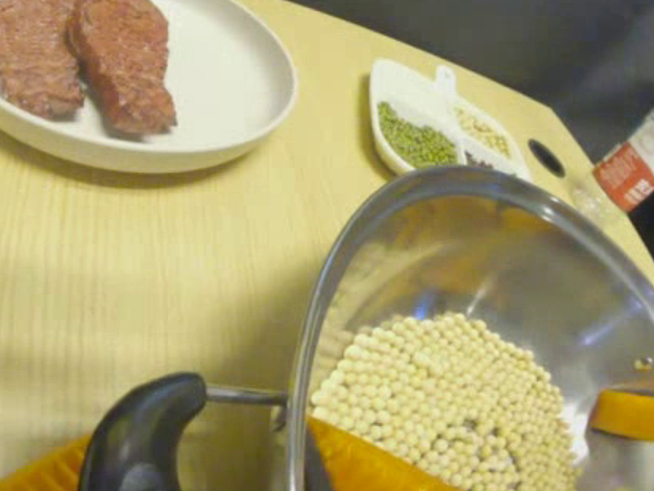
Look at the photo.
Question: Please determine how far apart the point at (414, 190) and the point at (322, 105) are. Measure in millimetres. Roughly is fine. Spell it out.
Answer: one hundred eighty-seven millimetres

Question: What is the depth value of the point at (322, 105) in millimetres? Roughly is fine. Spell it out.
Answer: three hundred fifty-nine millimetres

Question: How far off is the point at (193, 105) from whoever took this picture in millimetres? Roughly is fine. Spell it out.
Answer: two hundred seventy-two millimetres

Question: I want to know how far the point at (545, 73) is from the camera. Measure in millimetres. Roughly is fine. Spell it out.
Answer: seven hundred five millimetres

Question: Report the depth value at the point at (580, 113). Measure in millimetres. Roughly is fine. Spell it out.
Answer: eight hundred eight millimetres

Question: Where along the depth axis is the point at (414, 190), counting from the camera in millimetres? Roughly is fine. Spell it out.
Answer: two hundred millimetres

